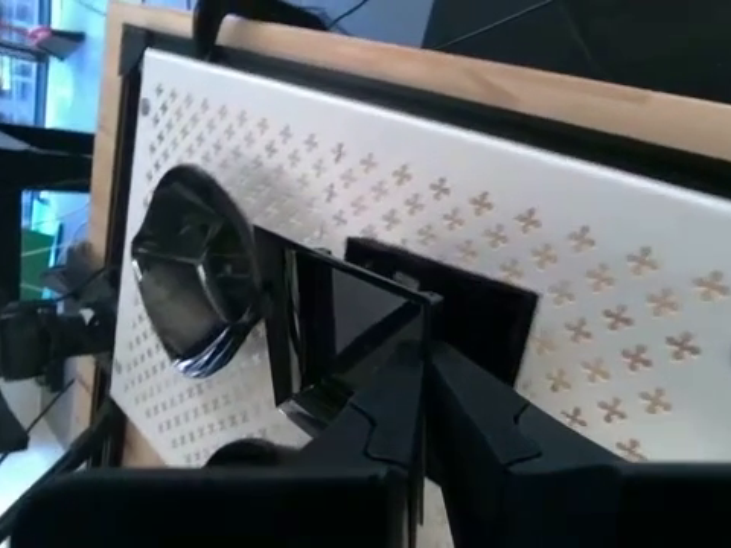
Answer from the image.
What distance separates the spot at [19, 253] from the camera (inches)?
37.2 in
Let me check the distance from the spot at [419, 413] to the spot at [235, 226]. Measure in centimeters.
13.4 cm
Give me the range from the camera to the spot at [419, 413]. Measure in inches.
3.1 in
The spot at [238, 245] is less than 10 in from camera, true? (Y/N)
Y
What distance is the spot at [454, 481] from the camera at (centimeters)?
8.0 cm
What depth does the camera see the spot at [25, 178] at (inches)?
36.4 in
